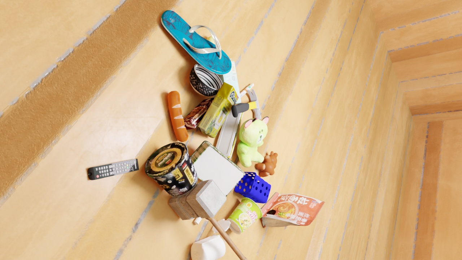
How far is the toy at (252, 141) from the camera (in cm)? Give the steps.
Edges: (255, 118), (248, 167)
Physical size parallel to the image plane ≈ 18.5 cm
Apparent size = √((255 - 248)² + (167 - 118)²) = 49 px
Focal length ≈ 330 px
Distance = focal length · physical size / apparent size = 330 · 18.5 / 49 = 124.6 cm
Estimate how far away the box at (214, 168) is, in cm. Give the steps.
Edges: (194, 152), (235, 186)
Physical size parallel to the image plane ≈ 18.1 cm
Apparent size = √((235 - 194)² + (186 - 152)²) = 53 px
Distance = focal length · physical size / apparent size = 330 · 18.1 / 53 = 112.7 cm
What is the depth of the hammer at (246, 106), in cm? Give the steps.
Edges: (231, 108), (259, 108)
Physical size parallel to the image plane ≈ 10.3 cm
Apparent size = 259 - 231 = 28 px
Distance = focal length · physical size / apparent size = 330 · 10.3 / 28 = 121.4 cm
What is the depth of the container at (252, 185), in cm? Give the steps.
Edges: (236, 184), (267, 200)
Physical size parallel to the image plane ≈ 13.4 cm
Apparent size = √((267 - 236)² + (200 - 184)²) = 35 px
Distance = focal length · physical size / apparent size = 330 · 13.4 / 35 = 126.3 cm
